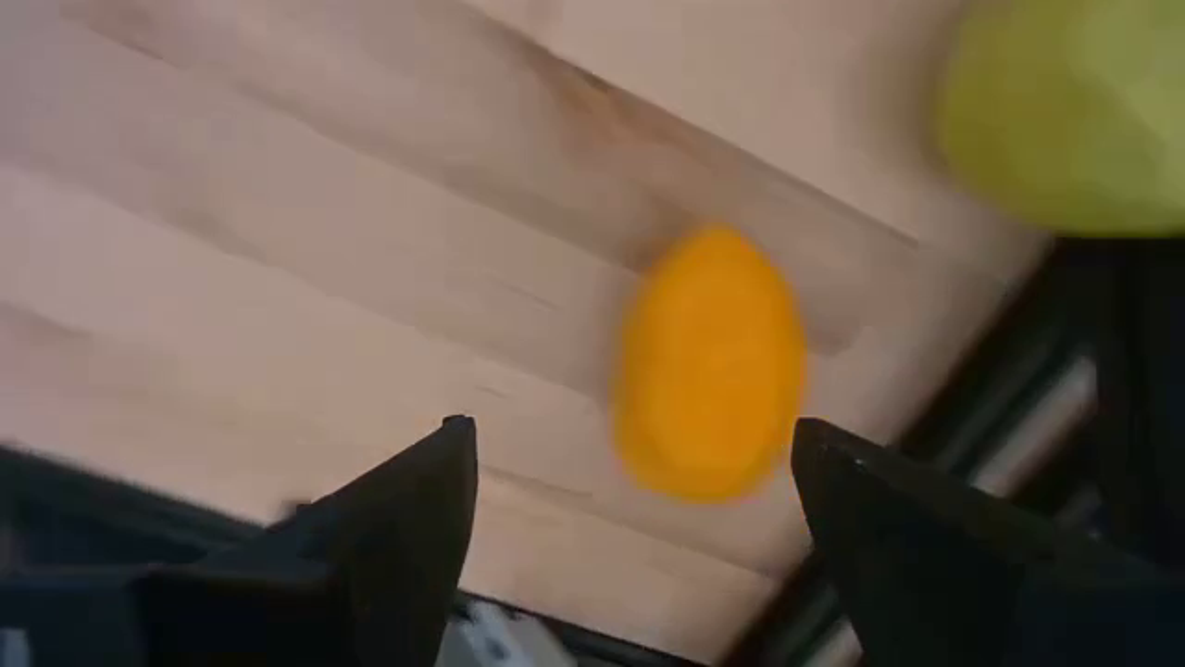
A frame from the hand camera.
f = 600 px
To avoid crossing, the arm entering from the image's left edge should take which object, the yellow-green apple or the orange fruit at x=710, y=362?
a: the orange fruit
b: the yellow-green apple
a
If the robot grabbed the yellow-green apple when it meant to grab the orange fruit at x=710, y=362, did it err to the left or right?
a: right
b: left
a
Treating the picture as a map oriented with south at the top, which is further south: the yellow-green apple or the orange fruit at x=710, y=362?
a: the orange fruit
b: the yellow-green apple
b
